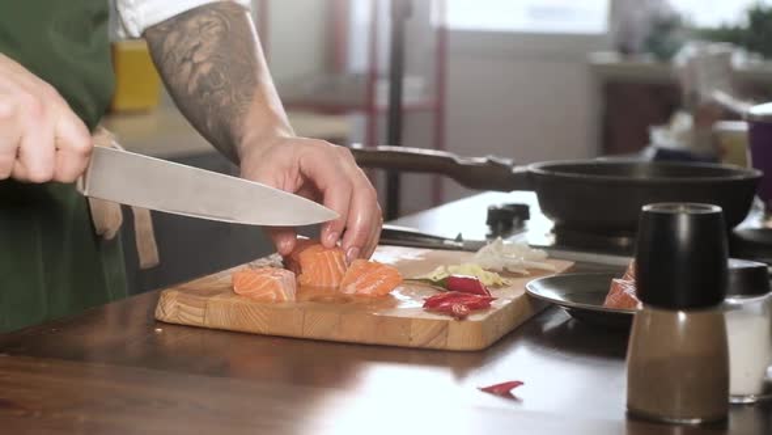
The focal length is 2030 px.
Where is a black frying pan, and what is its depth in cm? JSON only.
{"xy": [584, 182], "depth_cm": 194.3}
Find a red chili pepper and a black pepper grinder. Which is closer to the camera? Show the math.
Red chili pepper: pixel (457, 303), depth: about 162.8 cm
Black pepper grinder: pixel (679, 316), depth: about 138.0 cm
Comparison: 138.0 < 162.8
Answer: black pepper grinder
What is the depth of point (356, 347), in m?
1.587
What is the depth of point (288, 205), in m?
1.690
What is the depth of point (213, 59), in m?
2.020
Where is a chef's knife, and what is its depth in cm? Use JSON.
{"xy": [194, 191], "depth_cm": 166.7}
